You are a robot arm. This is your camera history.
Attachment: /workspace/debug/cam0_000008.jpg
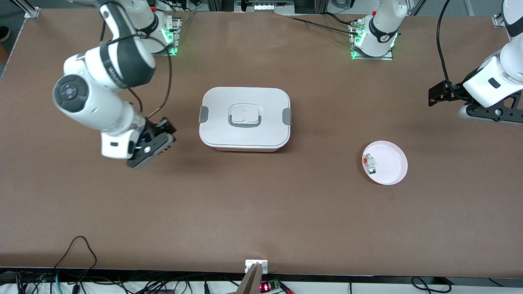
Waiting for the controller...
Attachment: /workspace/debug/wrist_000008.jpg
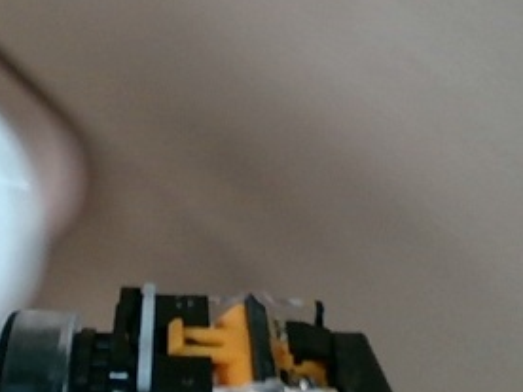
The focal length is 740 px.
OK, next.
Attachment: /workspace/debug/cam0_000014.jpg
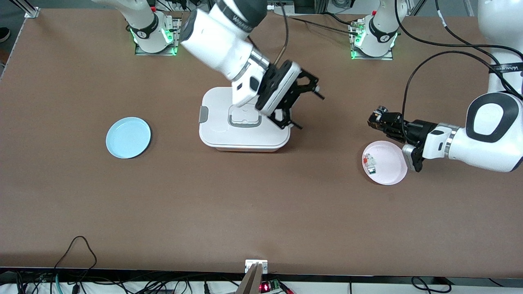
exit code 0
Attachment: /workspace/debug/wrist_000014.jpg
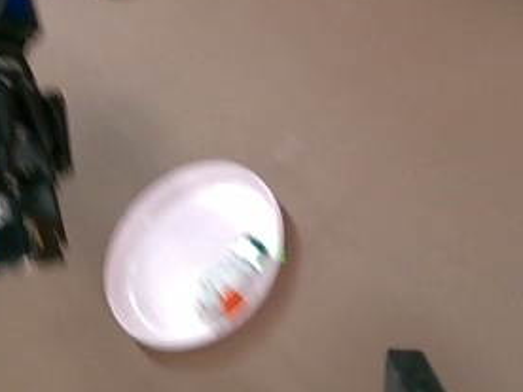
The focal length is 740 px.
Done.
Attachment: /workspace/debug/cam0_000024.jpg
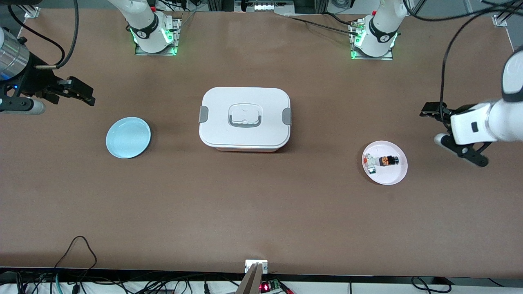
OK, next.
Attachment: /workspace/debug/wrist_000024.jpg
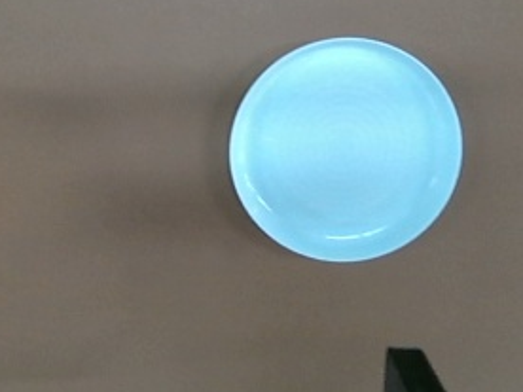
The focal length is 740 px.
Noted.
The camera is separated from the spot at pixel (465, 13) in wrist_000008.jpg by 15.4 inches.
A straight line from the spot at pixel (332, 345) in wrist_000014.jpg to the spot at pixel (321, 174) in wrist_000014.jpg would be 6.5 inches long.
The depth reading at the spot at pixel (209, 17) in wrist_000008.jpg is 15.9 inches.
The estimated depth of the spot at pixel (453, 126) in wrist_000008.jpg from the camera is 15.9 inches.
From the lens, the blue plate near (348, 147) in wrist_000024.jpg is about 23.6 inches away.
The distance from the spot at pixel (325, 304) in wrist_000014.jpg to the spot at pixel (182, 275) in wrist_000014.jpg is 5.5 inches.
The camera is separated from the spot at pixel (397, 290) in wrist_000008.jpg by 16.8 inches.
